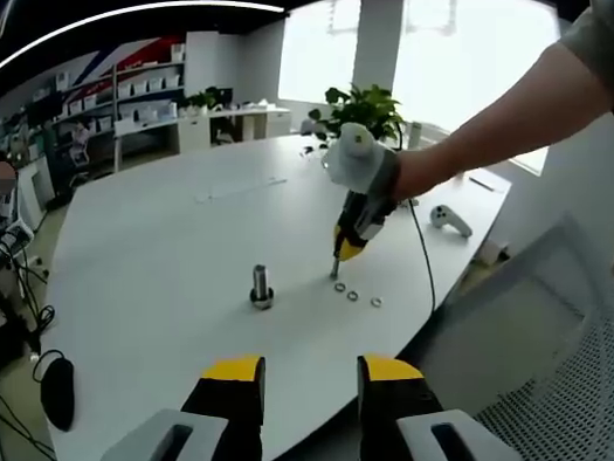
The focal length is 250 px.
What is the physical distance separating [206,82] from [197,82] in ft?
0.67

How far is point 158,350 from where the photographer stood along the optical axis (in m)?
0.26

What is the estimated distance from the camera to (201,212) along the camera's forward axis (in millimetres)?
582

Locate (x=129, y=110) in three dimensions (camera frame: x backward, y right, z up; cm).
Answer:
(-348.3, -343.5, 240.7)

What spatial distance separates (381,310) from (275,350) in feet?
0.58

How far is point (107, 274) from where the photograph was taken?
1.198ft

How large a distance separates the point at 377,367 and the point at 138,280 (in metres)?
0.44

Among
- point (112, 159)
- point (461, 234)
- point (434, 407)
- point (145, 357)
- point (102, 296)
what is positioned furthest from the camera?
point (112, 159)

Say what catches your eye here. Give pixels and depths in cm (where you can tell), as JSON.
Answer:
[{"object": "washer", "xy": [340, 288], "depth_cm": 39.9}, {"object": "tabletop", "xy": [164, 243], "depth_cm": 46.2}, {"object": "white controller", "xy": [450, 219], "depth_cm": 59.2}, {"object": "black cable", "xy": [429, 269]}, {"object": "black mouse", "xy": [56, 390]}, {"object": "plant", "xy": [363, 109], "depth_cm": 94.2}]

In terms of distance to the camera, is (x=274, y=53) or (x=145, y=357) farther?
(x=274, y=53)

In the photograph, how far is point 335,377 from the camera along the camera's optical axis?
265 millimetres

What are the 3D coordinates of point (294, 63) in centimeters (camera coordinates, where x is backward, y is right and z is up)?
(-346.9, -21.6, 279.8)

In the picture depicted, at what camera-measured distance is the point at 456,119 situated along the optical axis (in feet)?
6.74

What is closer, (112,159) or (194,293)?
(194,293)

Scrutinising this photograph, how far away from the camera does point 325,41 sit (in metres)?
2.91

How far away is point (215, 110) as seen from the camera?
10.476 feet

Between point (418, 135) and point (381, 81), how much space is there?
1.79m

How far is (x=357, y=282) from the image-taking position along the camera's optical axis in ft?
1.36
